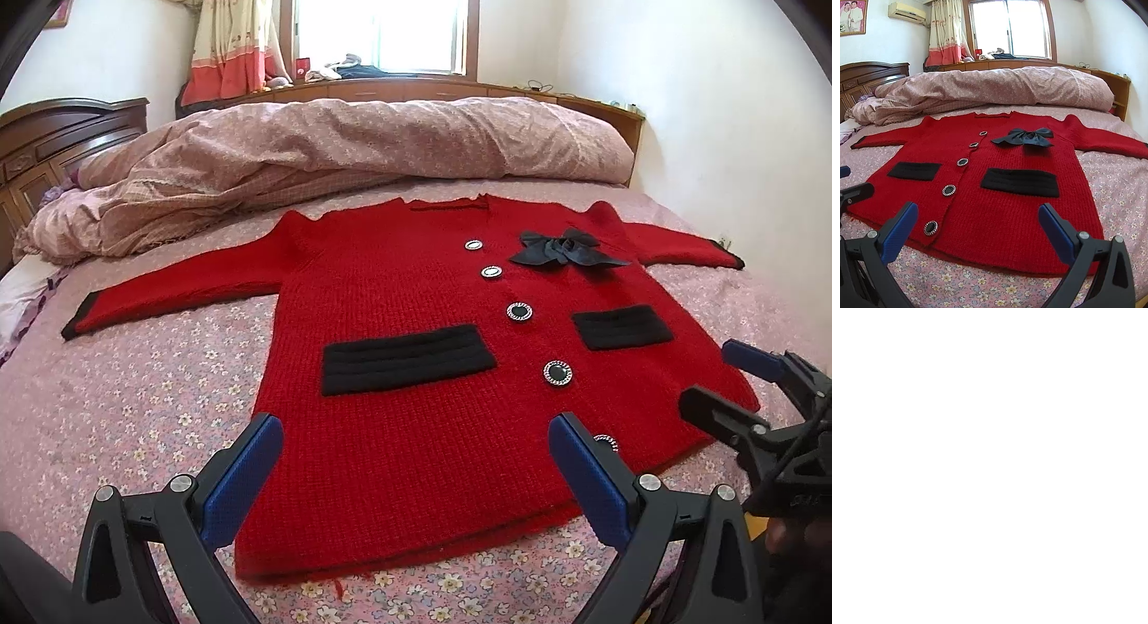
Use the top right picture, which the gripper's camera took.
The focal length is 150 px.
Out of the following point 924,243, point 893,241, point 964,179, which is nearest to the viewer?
point 893,241

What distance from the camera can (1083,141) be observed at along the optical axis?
30.5 cm

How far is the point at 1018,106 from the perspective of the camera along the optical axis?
0.578 metres

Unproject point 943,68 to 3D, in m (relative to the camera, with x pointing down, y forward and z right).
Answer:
(-1.462, 2.029, -0.799)

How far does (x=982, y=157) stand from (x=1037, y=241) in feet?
0.594

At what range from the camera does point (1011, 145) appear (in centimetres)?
30.6

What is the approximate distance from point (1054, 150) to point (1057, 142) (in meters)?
0.036

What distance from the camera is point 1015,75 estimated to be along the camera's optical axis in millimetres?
546

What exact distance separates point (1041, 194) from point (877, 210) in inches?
10.14

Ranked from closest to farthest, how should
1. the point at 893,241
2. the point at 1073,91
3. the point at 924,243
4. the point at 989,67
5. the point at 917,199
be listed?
the point at 893,241 → the point at 924,243 → the point at 917,199 → the point at 1073,91 → the point at 989,67

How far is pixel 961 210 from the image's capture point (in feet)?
0.581

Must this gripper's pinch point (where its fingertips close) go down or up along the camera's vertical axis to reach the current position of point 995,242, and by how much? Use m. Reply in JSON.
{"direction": "down", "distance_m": 0.053}

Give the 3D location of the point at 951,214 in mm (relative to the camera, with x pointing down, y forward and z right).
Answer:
(78, 171, -54)

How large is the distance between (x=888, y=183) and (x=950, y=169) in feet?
0.428

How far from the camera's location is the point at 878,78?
43.72 inches

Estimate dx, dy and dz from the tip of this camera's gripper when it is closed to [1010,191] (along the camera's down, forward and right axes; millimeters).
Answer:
(9, 72, 37)

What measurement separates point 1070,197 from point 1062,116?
0.382 meters

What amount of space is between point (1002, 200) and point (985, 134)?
21.3cm

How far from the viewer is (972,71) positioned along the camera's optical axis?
55.1cm

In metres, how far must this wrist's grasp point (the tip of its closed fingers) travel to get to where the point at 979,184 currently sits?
0.090

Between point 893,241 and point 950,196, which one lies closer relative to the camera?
point 893,241

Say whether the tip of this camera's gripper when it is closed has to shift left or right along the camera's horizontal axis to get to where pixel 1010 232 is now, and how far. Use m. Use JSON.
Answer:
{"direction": "right", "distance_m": 0.035}

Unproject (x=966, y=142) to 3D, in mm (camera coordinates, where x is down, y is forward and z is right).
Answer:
(-28, 341, -66)

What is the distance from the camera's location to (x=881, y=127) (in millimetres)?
565

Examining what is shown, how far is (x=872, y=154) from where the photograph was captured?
335 millimetres

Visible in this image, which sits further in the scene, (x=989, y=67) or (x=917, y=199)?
(x=989, y=67)
